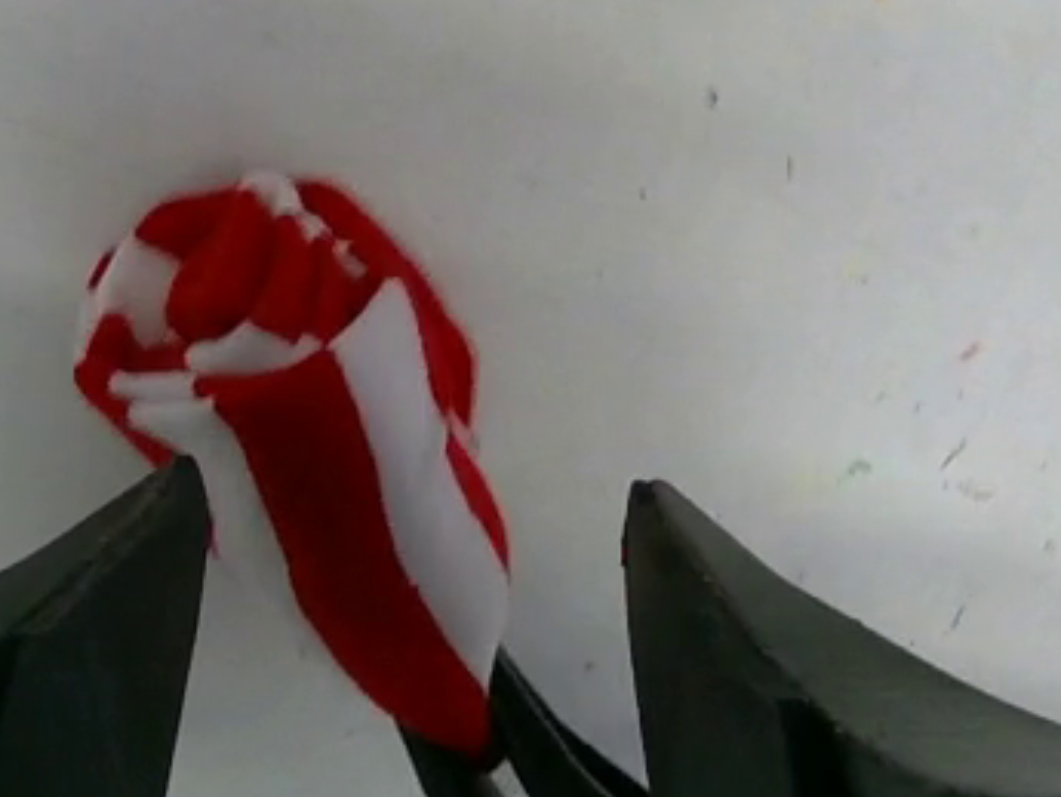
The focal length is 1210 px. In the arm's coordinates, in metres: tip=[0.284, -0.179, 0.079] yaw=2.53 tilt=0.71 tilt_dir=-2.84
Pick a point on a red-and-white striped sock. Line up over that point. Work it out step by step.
Red-and-white striped sock: at (299, 380)
Where the gripper would land: (374, 462)
Offset right in the image ~ -0.009 m
Offset up in the image ~ 0.012 m
Image right, in the arm's axes = (cos(yaw), sin(yaw)) = (cos(2.53), sin(2.53)) = (-0.819, 0.574)
Image up, in the arm's axes = (-sin(yaw), cos(yaw)) = (-0.574, -0.819)
Move = offset right * image right + offset up * image up = -0.009 * (-0.819, 0.574) + 0.012 * (-0.574, -0.819) = (0.000, -0.015) m
New position = tip + move = (0.284, -0.179) + (0.000, -0.015) = (0.284, -0.194) m
Distance to move = sqrt(0.000**2 + (-0.015)**2) = 0.015 m
Lined up before moving (within 0.02 m)? 0.015 < 0.02, so yes
